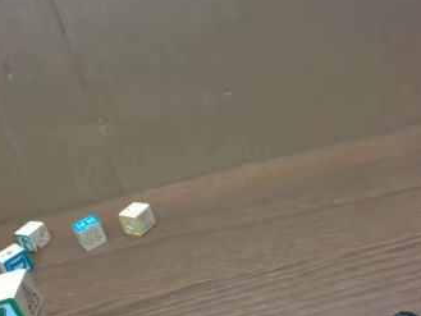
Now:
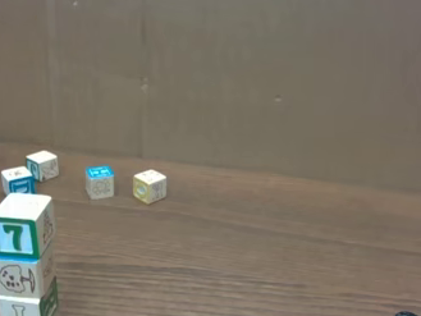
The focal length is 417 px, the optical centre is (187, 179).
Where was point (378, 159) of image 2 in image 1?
[343, 113]
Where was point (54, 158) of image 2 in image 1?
[41, 225]
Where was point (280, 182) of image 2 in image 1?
[261, 168]
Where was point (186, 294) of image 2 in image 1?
[196, 311]
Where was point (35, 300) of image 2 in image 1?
out of view
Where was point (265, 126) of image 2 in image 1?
[226, 121]
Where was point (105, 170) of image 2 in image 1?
[91, 219]
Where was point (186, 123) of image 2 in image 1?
[153, 146]
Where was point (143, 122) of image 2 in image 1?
[114, 160]
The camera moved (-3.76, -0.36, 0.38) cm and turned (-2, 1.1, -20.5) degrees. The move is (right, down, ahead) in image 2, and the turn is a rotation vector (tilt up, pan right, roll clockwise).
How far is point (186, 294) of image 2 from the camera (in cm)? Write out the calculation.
Match in image 1: (196, 311)
Lens distortion: small
With the camera's turn undone = (196, 311) rotated by (2, -1.1, 20.5) degrees = (144, 289)
Disparity in x = 144 - 186 = -42 px
Pixels from centre = 144 - 187 = -43 px
Depth = (focal length * move right - pixels from centre * move ahead) / disparity = (417 * (-3.76) - (-43) * 0.38) / (-42) = (-1567.92 - (-16.34)) / (-42) = -1551.58 / (-42) = 36.9 cm
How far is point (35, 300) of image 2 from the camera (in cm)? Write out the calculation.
Match in image 1: out of view, so can't triangulate
Estimated depth ≈ 27.5 cm
